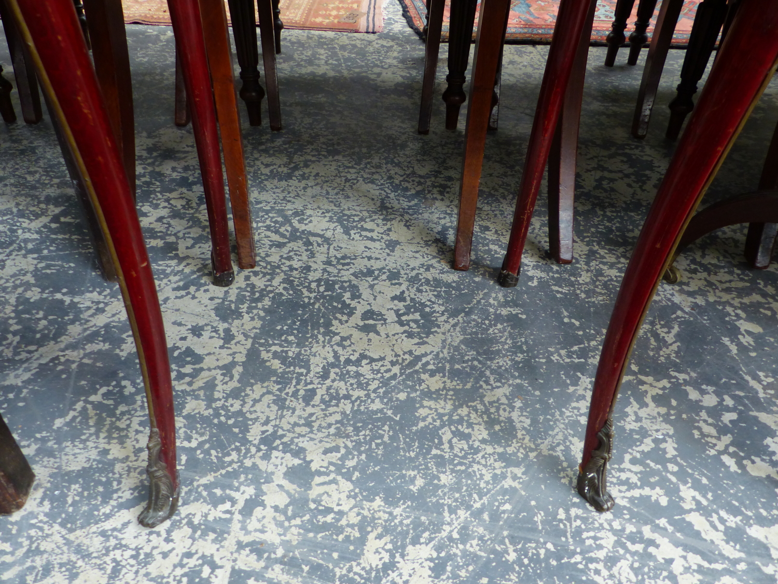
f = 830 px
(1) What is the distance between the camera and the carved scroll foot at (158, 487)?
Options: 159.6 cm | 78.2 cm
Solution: 78.2 cm
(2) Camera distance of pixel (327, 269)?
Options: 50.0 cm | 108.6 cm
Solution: 108.6 cm
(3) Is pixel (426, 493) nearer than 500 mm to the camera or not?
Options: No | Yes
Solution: No
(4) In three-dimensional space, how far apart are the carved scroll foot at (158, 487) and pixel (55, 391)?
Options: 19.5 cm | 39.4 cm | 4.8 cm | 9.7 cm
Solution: 19.5 cm
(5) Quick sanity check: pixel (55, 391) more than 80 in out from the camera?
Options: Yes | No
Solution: No
